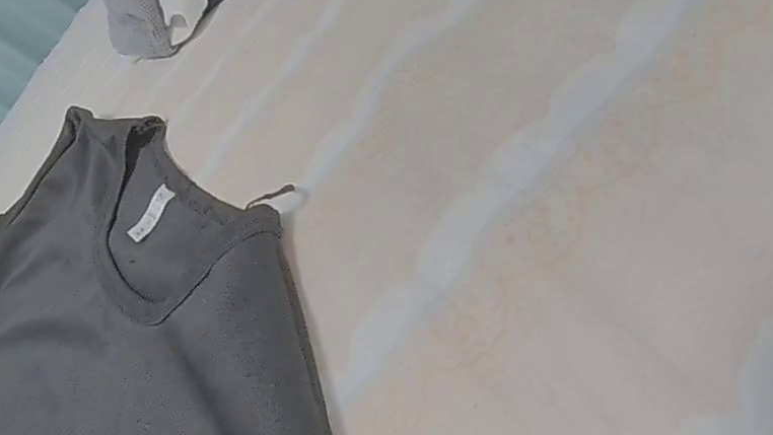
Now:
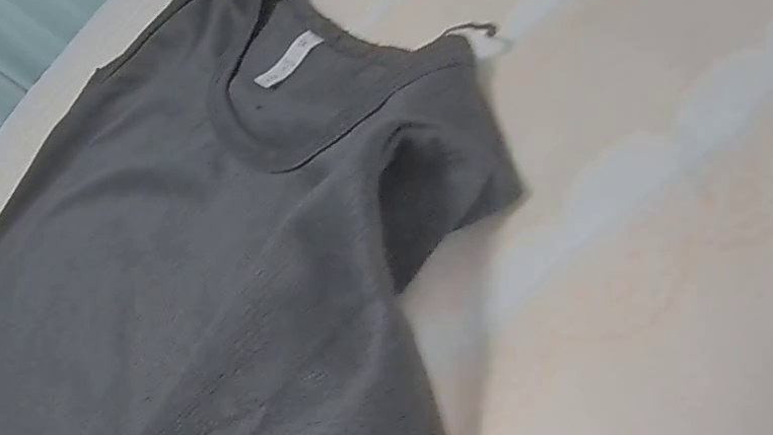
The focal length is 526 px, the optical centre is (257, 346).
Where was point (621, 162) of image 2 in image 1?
[379, 310]
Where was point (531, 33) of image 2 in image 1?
[321, 185]
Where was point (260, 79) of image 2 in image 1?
[131, 232]
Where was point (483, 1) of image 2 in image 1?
[288, 154]
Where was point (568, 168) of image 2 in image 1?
[344, 319]
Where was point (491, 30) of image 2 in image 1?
[291, 189]
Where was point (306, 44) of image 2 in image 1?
[163, 197]
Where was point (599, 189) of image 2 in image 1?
[364, 336]
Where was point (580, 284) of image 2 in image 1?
[353, 417]
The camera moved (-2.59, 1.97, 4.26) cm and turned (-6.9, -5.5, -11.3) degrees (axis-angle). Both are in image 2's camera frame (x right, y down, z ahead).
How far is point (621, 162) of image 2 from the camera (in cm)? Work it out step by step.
Match in image 1: (379, 310)
Lens distortion: too large to triangulate
Estimated depth ≈ 9.2 cm
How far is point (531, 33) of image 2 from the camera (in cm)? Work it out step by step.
Match in image 1: (321, 185)
Lens distortion: too large to triangulate
Estimated depth ≈ 12.5 cm
